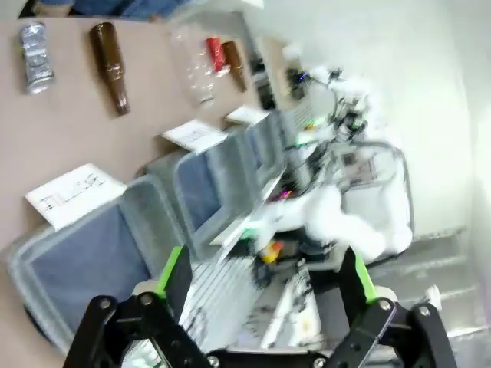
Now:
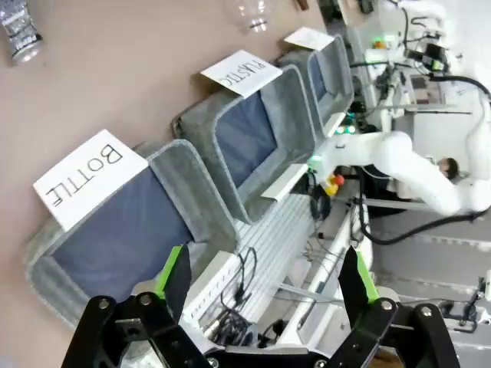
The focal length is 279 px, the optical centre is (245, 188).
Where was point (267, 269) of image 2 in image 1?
[217, 328]
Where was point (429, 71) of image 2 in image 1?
[351, 137]
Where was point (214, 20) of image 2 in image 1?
[173, 94]
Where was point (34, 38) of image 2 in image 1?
[50, 73]
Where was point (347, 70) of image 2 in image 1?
[278, 144]
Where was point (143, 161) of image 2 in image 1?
[121, 187]
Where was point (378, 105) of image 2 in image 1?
[310, 184]
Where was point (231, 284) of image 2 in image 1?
hidden
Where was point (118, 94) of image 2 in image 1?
[99, 140]
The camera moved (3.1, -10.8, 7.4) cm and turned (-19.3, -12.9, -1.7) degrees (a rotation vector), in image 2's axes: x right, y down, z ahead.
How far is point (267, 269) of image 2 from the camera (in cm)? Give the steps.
In image 1: (217, 328)
Lens distortion: too large to triangulate
Depth: about 91.8 cm
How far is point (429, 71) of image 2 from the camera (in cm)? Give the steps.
In image 1: (351, 137)
Lens distortion: too large to triangulate
Depth: about 67.8 cm
